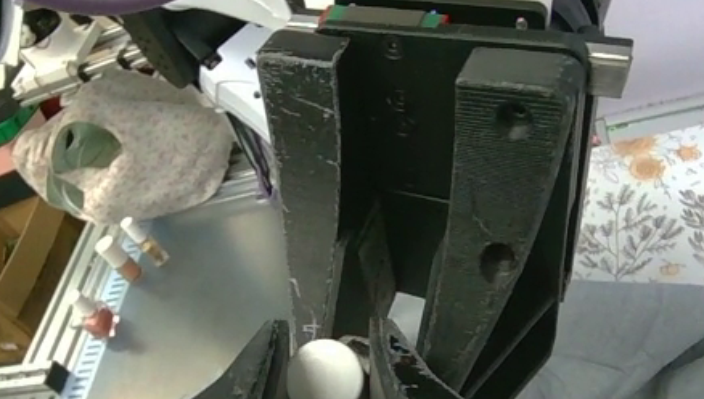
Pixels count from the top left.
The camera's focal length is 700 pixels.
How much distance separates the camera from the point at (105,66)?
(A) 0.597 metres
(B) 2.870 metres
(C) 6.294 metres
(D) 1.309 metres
D
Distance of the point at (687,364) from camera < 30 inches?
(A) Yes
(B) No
A
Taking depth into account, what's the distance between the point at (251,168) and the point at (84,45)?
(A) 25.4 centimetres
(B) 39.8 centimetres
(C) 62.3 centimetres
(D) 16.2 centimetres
C
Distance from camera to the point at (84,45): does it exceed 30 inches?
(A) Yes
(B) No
A
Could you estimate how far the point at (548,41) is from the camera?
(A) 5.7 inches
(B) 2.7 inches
A
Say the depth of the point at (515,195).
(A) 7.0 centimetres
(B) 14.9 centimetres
B
